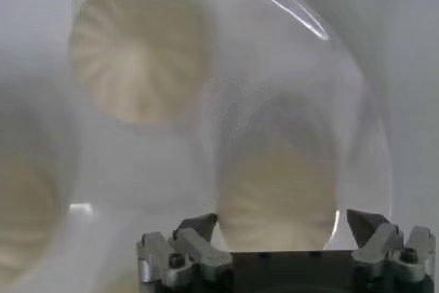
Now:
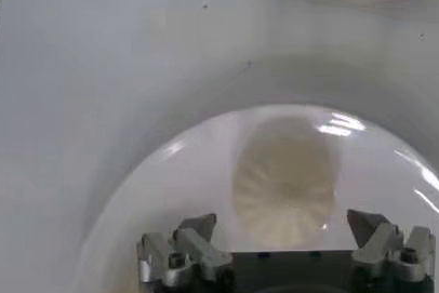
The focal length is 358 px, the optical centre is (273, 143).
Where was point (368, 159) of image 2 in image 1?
[253, 17]
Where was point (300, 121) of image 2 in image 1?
out of view
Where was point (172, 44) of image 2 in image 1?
out of view
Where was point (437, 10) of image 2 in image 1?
out of view
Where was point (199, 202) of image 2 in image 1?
[35, 73]
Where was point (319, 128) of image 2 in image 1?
out of view
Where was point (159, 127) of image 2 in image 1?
out of view
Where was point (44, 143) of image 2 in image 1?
out of view
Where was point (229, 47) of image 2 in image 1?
out of view
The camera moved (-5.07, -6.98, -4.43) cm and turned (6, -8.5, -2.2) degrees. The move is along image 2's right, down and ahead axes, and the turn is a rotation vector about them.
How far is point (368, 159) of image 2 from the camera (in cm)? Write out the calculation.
Same point in image 1: (253, 17)
Lens distortion: small
With the camera's turn undone = (253, 17) rotated by (-6, 8.5, 2.2) degrees = (310, 58)
Parallax in y = 58 − 159 = -101 px
Pixels from centre = 58 − 143 = -85 px
Depth = (focal length × move down − pixels from centre × move ahead) / parallax = (358 × (-6.98) − (-85) × (-4.43)) / (-101) = (-2498.84 − 376.55) / (-101) = -2875.39 / (-101) = 28.5 cm
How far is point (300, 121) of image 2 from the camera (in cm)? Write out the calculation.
Same point in image 1: out of view, so can't triangulate
Estimated depth ≈ 27.4 cm
